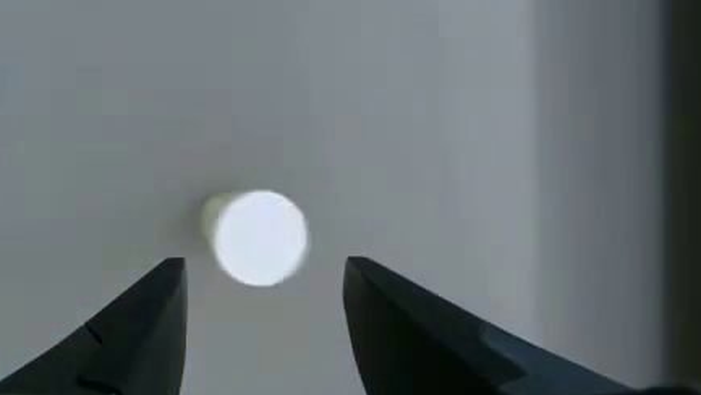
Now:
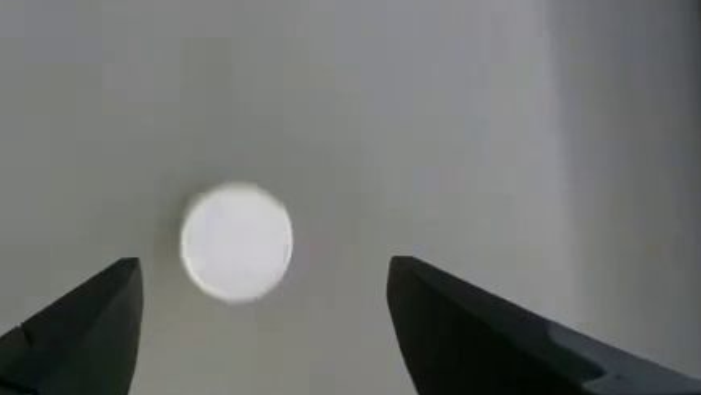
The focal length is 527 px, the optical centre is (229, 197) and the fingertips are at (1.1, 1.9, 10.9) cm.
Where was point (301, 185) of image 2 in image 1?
[309, 186]
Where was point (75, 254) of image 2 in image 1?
[97, 241]
